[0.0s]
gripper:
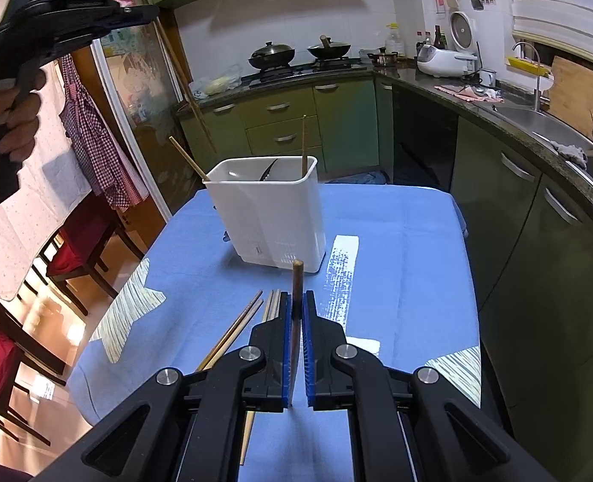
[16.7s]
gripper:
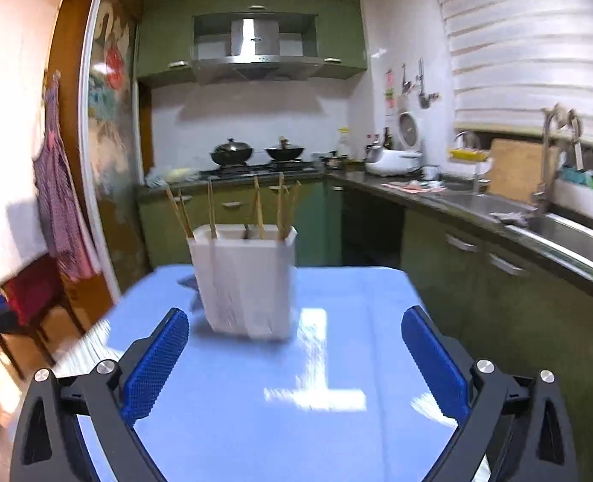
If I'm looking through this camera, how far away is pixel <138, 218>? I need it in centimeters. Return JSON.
{"answer_cm": 155.2}
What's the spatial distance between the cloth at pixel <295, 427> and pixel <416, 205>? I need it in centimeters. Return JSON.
{"answer_cm": 83.5}
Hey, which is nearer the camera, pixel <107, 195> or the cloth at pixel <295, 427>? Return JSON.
{"answer": "cloth at pixel <295, 427>"}
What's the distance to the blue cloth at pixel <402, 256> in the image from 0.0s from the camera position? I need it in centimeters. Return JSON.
{"answer_cm": 37.4}
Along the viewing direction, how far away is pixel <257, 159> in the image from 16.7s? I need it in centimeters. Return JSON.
{"answer_cm": 212.5}
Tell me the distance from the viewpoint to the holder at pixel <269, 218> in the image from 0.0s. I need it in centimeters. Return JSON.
{"answer_cm": 32.5}
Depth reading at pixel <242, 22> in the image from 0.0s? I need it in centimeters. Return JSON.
{"answer_cm": 145.2}
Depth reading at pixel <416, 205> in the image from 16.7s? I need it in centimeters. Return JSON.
{"answer_cm": 86.7}
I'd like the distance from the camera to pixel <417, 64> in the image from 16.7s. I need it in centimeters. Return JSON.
{"answer_cm": 131.2}
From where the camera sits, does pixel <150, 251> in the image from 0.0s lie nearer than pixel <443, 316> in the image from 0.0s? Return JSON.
{"answer": false}
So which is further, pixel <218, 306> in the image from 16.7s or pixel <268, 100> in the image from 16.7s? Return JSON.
{"answer": "pixel <268, 100> in the image from 16.7s"}
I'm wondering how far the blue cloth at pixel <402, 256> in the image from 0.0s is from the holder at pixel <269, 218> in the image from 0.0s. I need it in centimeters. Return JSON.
{"answer_cm": 20.5}
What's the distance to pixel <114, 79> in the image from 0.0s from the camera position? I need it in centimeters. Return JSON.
{"answer_cm": 82.4}
